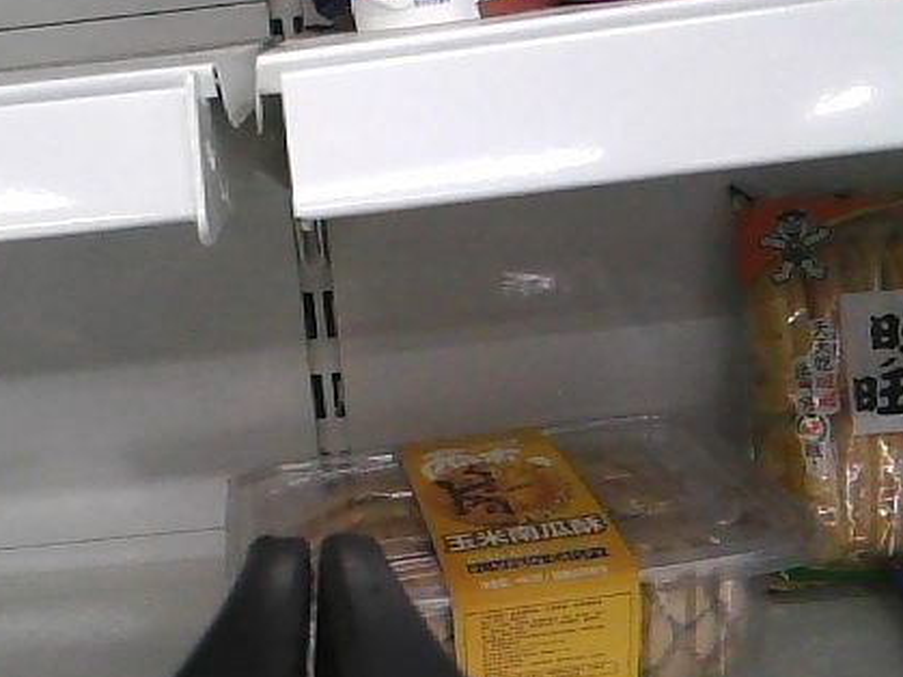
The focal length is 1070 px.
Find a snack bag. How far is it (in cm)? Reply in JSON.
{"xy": [873, 408], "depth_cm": 51.4}
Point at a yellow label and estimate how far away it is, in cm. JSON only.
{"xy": [539, 570], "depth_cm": 40.9}
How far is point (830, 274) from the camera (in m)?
0.52
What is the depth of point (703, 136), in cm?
19.8
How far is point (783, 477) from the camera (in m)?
0.53
